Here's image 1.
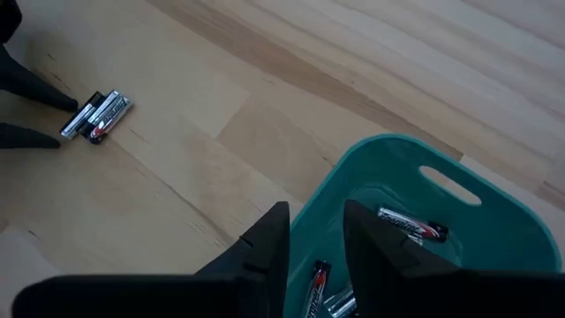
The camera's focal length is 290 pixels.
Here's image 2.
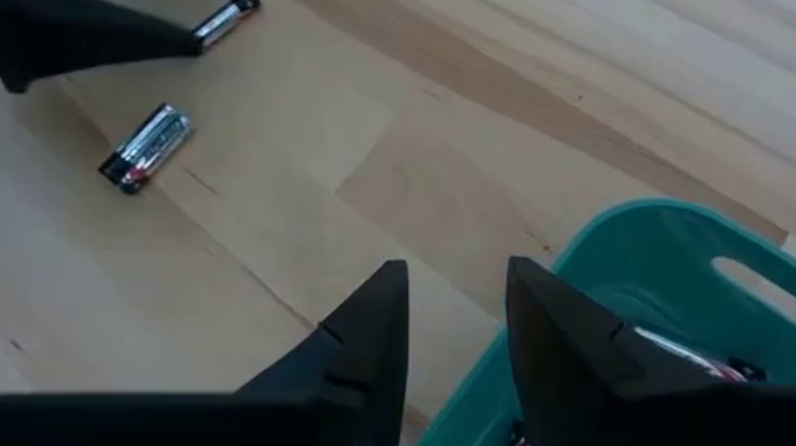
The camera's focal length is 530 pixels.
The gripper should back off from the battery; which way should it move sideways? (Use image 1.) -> right
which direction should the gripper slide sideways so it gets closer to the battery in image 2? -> left
